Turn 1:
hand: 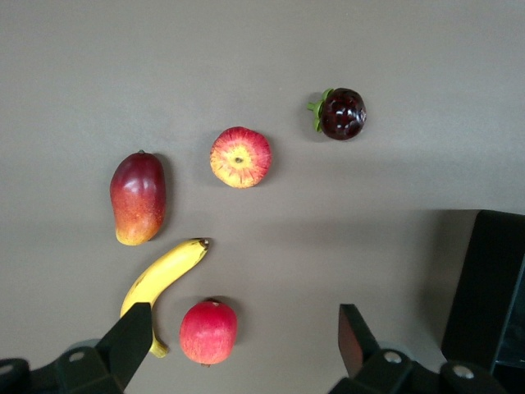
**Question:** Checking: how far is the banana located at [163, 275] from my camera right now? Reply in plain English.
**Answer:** Depth: 41.7 centimetres.

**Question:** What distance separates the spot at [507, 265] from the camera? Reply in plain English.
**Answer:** Maybe 36.3 centimetres.

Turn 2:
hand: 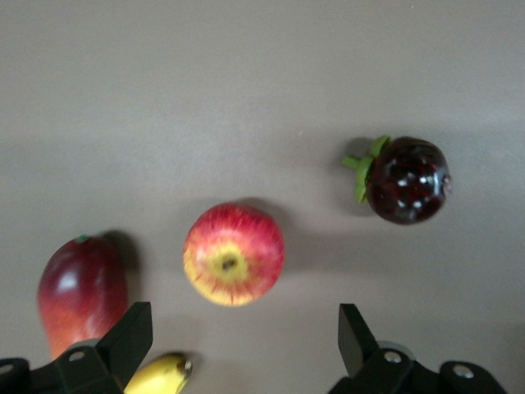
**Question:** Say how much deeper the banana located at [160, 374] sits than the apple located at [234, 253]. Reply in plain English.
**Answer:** by 5.8 centimetres

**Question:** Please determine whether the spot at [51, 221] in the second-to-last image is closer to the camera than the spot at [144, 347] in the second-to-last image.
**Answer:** no

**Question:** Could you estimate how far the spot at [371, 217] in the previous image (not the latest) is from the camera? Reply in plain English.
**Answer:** I'd estimate 43.9 centimetres.

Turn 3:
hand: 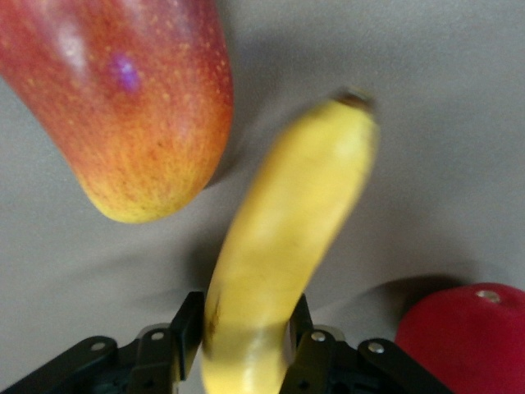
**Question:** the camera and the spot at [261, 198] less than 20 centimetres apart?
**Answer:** yes

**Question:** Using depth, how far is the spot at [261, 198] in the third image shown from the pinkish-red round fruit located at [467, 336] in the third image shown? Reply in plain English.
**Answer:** About 9.5 centimetres apart.

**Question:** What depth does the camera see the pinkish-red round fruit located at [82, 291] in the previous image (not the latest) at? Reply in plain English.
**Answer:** The camera is 24.0 centimetres from the pinkish-red round fruit located at [82, 291] in the previous image (not the latest).

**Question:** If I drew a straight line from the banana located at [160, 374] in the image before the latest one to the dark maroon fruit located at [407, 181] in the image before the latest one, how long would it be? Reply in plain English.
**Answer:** ~25.6 centimetres

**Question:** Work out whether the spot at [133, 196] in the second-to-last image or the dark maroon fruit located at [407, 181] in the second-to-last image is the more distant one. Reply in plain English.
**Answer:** The spot at [133, 196] in the second-to-last image is farther.

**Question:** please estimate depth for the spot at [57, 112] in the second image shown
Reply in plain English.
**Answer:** Depth: 27.7 centimetres.

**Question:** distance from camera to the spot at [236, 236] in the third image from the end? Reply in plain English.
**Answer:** Somewhere near 44.6 centimetres.

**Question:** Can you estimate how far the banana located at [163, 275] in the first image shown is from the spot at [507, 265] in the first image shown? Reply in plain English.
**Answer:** Roughly 41.7 centimetres in a straight line.

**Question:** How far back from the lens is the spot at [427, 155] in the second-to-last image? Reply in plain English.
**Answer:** Depth: 20.7 centimetres.

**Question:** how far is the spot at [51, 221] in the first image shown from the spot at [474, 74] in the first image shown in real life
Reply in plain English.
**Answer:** 60.8 centimetres

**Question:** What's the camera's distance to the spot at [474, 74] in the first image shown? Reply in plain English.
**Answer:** It's about 40.9 centimetres away.

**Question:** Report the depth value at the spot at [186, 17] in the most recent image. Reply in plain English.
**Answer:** It's roughly 8.1 centimetres from the lens.

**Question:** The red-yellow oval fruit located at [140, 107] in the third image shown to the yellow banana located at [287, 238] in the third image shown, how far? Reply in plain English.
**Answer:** About 6.6 centimetres apart.

